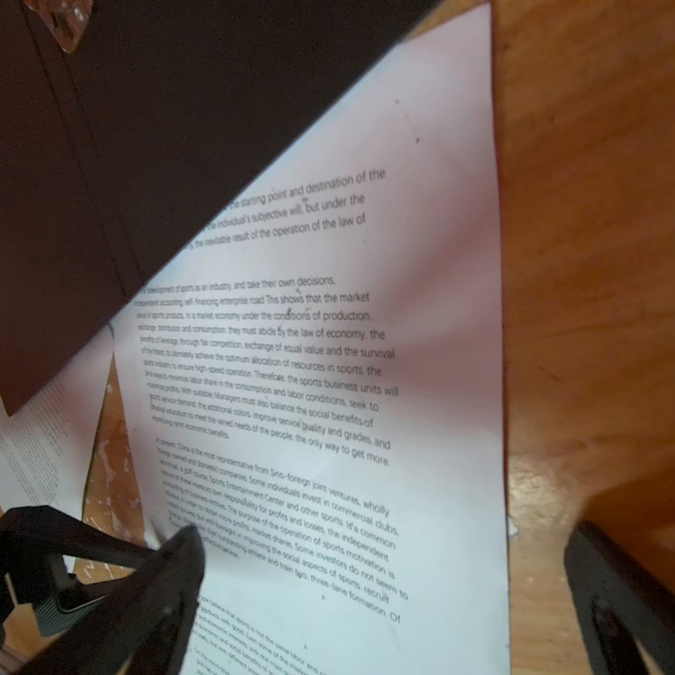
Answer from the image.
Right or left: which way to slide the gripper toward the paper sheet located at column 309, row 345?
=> left
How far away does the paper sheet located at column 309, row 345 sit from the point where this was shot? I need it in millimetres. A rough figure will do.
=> 134
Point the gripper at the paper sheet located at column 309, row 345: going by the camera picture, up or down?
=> up
